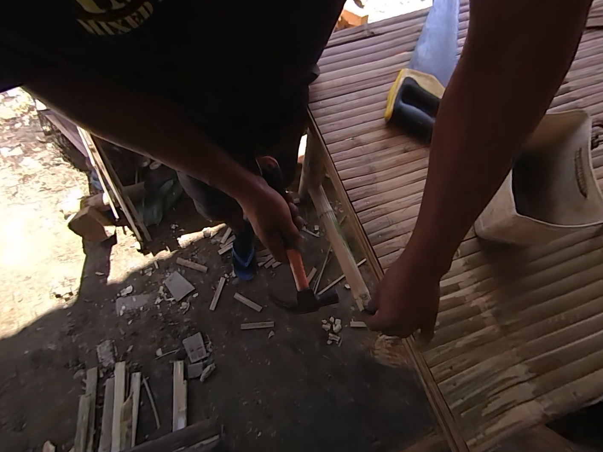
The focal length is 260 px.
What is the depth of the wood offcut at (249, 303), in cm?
113.6
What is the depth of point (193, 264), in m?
1.169
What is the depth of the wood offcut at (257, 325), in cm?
110.1
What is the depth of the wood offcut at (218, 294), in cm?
114.5
